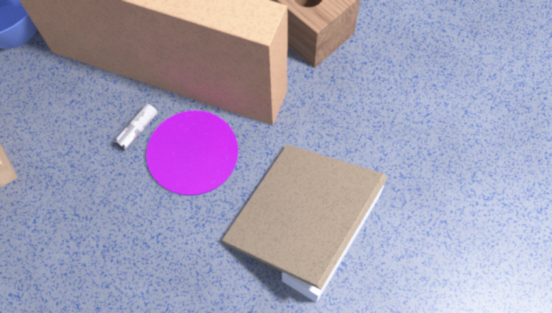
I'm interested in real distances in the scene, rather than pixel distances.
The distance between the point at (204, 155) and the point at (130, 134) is 0.074 meters.
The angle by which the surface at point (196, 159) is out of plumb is 90°.
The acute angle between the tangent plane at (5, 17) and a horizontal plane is 0°.
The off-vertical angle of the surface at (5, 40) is 24°.
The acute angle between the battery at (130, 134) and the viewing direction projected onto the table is 37°.
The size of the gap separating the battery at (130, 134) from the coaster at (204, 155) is 0.009 meters.
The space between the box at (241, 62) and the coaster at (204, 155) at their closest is 0.010 meters.
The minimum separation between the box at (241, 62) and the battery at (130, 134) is 0.025 meters.
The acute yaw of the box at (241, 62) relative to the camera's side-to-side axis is 21°.
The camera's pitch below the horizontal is 67°.
